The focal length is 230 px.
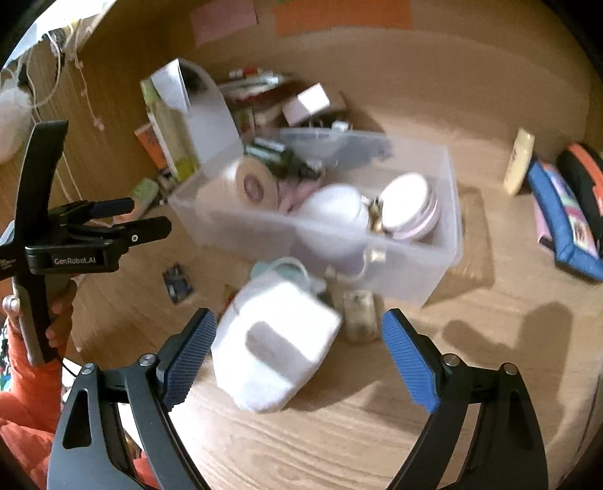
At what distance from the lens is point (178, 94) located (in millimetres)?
203

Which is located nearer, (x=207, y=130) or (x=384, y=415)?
(x=384, y=415)

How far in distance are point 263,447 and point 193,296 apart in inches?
6.11

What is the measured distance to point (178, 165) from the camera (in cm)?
33.1

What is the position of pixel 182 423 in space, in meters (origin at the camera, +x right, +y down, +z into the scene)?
(-0.094, 0.138, 0.129)

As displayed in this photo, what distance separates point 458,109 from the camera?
223 mm

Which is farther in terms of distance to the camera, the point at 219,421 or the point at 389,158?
the point at 389,158

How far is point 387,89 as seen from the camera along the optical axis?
0.26 m

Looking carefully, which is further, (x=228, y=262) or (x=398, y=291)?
(x=228, y=262)

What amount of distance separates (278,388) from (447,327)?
135 millimetres

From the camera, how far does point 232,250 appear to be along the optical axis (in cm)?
23.6

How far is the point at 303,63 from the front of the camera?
0.882 ft

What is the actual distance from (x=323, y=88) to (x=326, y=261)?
22.8cm

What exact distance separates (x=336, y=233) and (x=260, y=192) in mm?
100

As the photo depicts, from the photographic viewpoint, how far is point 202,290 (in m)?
0.22

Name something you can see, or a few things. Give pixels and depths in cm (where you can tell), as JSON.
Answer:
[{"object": "cream tube", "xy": [519, 162]}, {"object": "blue pencil case", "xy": [563, 219]}, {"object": "soft white pouch", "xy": [275, 339], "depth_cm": 11.0}, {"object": "wooden desk", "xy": [377, 434], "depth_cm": 11.1}]

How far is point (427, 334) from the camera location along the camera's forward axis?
150mm

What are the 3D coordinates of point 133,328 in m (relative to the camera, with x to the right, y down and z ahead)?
(-0.182, 0.085, 0.195)
